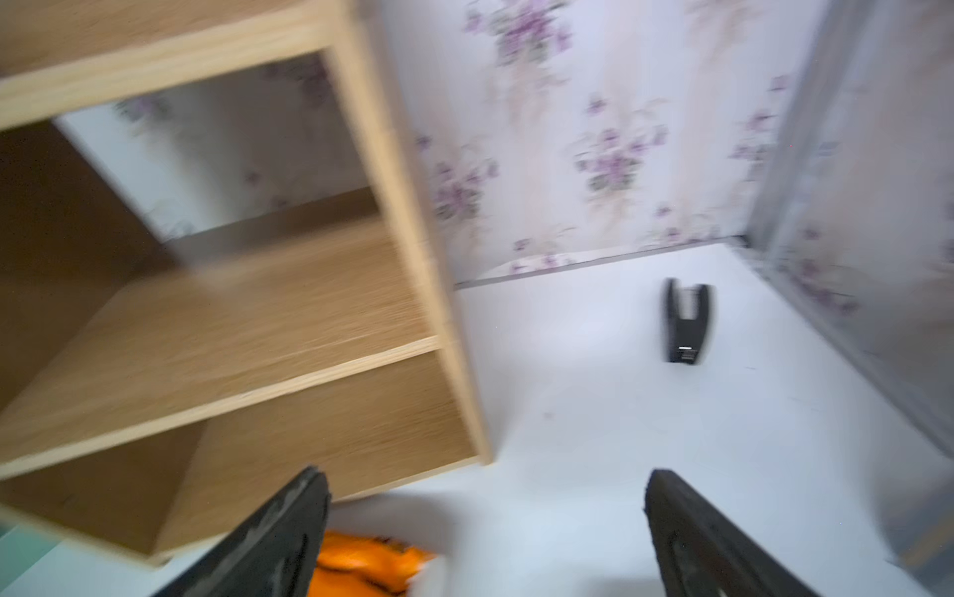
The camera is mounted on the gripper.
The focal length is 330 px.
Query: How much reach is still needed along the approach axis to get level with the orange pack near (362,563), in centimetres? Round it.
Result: 6 cm
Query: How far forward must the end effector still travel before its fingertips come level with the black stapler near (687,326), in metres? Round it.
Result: 0.25 m
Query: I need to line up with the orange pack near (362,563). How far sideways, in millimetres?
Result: left: 77 mm
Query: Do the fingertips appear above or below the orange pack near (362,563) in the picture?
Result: above
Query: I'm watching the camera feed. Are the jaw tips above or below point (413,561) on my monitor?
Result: above
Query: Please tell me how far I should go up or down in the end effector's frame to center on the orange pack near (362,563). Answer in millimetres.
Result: down: 155 mm
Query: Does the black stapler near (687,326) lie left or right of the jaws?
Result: right
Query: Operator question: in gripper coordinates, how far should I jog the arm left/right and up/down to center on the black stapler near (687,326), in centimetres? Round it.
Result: right: 23 cm; down: 10 cm
